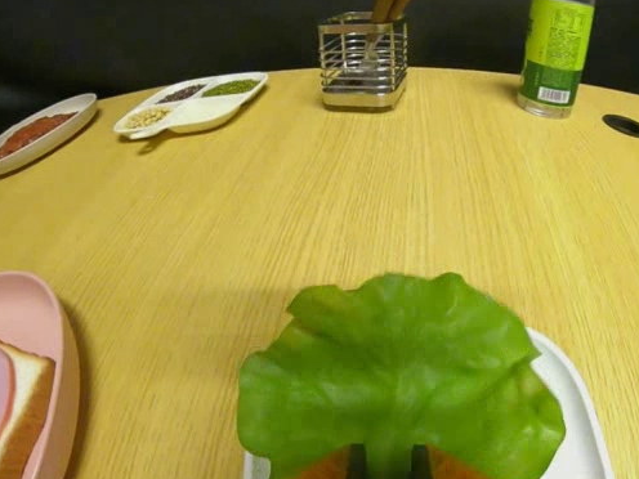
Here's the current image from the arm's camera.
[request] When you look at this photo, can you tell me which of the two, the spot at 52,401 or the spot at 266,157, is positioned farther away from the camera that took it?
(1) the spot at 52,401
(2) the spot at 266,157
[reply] (2)
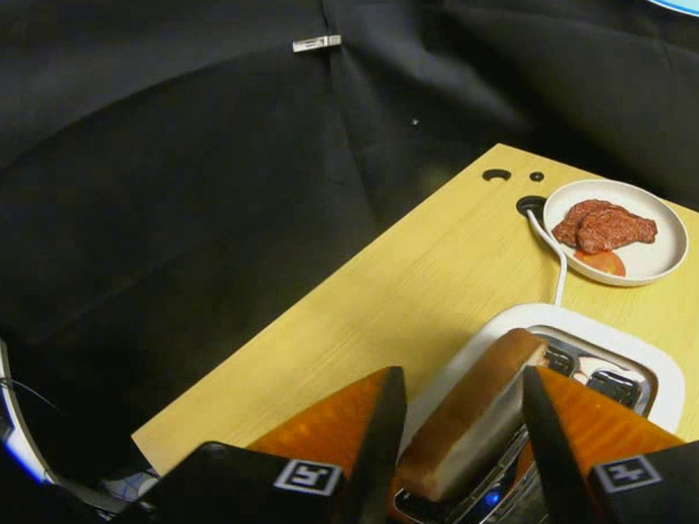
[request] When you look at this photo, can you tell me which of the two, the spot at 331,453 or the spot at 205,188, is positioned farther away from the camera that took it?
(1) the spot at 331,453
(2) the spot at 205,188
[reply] (2)
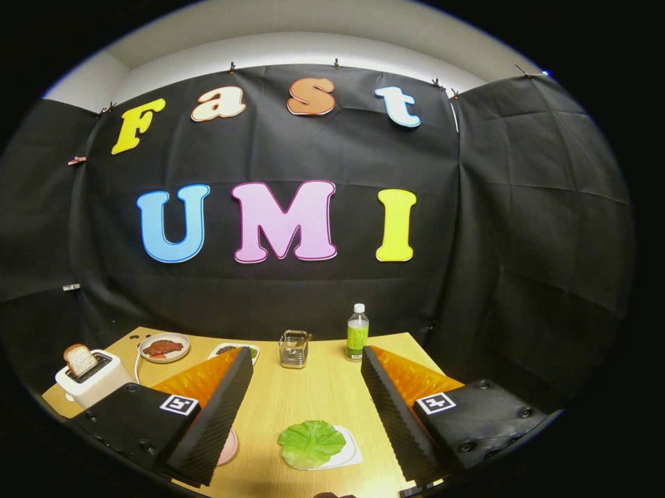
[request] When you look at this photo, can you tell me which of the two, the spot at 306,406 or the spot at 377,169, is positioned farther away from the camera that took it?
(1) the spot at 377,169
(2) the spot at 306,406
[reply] (1)
